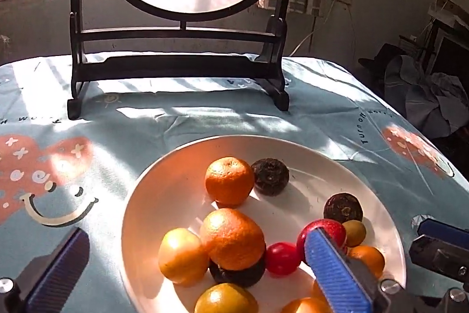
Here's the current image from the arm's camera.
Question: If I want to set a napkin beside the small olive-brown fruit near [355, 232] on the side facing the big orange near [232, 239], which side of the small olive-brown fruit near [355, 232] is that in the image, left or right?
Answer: Left.

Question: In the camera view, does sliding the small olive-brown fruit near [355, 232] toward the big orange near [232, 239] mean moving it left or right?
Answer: Left.

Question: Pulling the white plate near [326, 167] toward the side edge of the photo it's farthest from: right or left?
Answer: Left.

